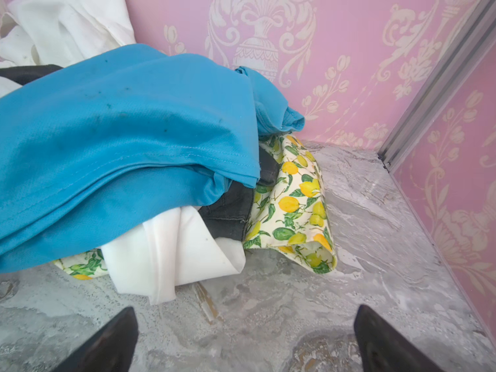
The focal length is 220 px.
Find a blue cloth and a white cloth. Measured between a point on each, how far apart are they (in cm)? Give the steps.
Blue cloth: at (125, 138), depth ≈ 18.6 cm
White cloth: at (169, 253), depth ≈ 19.1 cm
Difference in the image plane ≈ 9.8 cm
Depth difference = 19.1 - 18.6 = 0.5 cm
Distance = √(difference in the image plane² + depth difference²) = √(9.8² + 0.5²) = 9.8 cm
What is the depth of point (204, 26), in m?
0.35
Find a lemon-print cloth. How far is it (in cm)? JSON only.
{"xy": [287, 227], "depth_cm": 25.0}
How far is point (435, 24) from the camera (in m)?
0.34
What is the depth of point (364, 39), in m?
0.36
